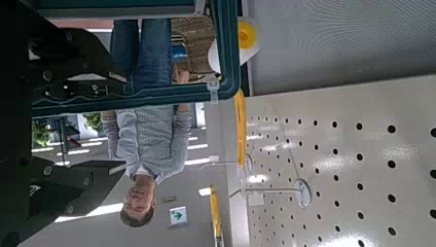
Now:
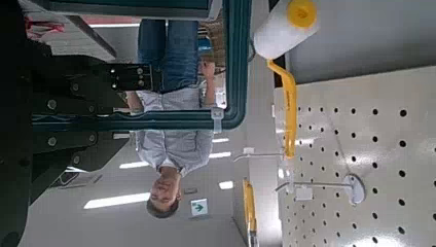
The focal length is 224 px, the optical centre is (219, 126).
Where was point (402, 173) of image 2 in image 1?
[336, 177]
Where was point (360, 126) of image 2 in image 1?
[305, 135]
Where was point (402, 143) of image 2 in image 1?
[335, 151]
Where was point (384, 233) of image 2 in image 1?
[325, 232]
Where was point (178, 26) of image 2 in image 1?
[151, 32]
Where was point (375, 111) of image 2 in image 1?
[315, 122]
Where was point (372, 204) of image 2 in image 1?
[316, 206]
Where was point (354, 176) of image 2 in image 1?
[302, 181]
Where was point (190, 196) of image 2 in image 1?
[169, 204]
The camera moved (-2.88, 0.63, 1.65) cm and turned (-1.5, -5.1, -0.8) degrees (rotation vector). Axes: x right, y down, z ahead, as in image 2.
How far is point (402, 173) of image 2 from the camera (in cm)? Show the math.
Match in image 1: (336, 177)
Lens distortion: small
Corrected for the turn = (336, 177) rotated by (1.5, 5.1, 0.8) degrees = (361, 175)
Shift in x = 361 - 402 = -41 px
Pixels from centre = 361 - 219 = 142 px
Depth = (focal length * move right - pixels from centre * move ahead) / shift = (224 * (-2.88) - 142 * 1.65) / (-41) = (-645.12 - 234.3) / (-41) = -879.42 / (-41) = 21.4 cm
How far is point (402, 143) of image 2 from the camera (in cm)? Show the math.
Match in image 1: (335, 151)
Lens distortion: small
Corrected for the turn = (335, 151) rotated by (1.5, 5.1, 0.8) degrees = (361, 148)
Shift in x = 361 - 402 = -41 px
Pixels from centre = 361 - 219 = 142 px
Depth = (focal length * move right - pixels from centre * move ahead) / shift = (224 * (-2.88) - 142 * 1.65) / (-41) = (-645.12 - 234.3) / (-41) = -879.42 / (-41) = 21.4 cm
